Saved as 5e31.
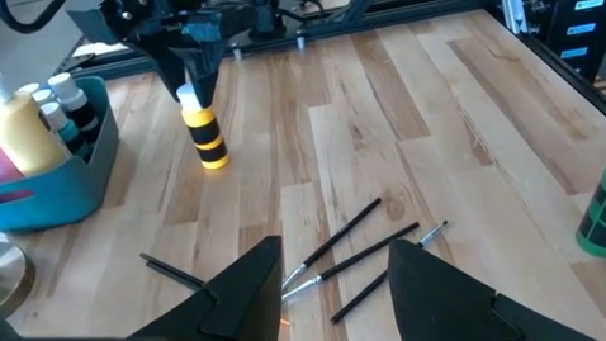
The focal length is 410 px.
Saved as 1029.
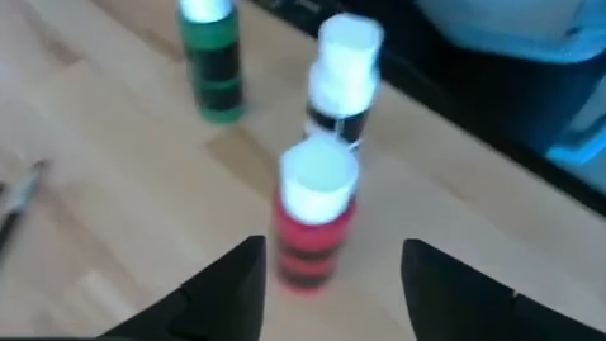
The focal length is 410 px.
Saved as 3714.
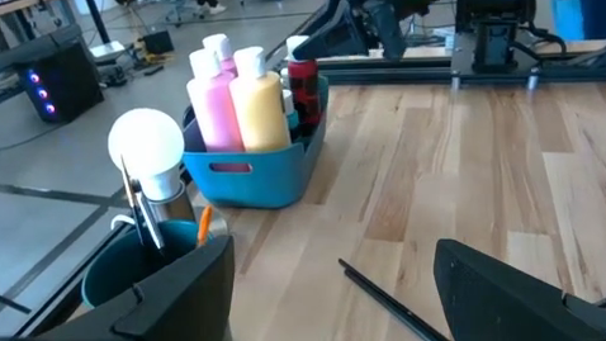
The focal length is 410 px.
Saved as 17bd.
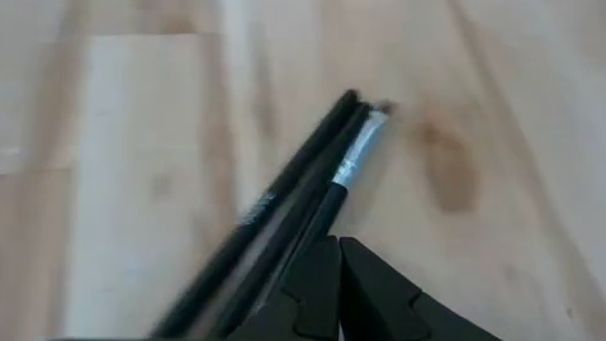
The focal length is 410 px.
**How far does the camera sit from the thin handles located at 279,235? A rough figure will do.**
10 centimeters

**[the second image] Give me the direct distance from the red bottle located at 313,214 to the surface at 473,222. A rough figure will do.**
14 centimeters

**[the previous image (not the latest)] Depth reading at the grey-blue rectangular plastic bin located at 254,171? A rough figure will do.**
42 centimeters

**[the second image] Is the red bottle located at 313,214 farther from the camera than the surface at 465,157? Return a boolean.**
false

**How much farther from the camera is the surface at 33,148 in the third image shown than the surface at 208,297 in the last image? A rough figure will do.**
282 centimeters

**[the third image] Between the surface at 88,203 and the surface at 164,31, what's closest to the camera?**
the surface at 88,203

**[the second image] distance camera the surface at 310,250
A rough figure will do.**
17 centimeters

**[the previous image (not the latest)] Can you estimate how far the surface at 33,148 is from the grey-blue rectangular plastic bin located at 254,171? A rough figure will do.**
313 centimeters

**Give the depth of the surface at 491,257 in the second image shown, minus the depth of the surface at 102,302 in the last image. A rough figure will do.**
15 centimeters

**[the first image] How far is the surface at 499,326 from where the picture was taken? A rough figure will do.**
6 centimeters

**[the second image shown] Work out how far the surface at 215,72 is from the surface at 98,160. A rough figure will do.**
9 centimeters

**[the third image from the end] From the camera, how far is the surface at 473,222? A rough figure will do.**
25 centimeters

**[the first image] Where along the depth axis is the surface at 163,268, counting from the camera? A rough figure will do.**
38 centimeters

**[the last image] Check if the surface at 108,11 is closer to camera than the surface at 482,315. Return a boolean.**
false

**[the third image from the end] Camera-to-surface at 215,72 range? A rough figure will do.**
24 centimeters

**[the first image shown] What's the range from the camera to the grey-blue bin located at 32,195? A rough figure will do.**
41 centimeters

